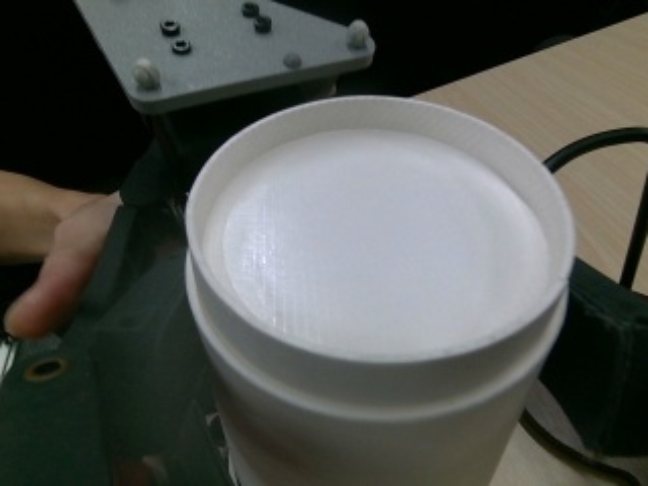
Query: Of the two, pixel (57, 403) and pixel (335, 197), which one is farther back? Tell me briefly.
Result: Farther: pixel (335, 197)
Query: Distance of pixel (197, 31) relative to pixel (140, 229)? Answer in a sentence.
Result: The distance is about 6.3 cm.
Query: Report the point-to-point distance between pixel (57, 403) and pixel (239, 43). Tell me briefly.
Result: Estimated: 9.3 cm.
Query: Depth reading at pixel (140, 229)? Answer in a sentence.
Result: It's 14.0 cm away.
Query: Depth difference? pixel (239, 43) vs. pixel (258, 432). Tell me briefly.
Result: 4.3 cm farther.
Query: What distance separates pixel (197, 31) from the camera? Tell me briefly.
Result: 11.4 cm.
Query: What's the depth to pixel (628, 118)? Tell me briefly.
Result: Maybe 38.0 cm.
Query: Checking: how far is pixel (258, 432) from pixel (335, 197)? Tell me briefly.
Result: 4.1 cm
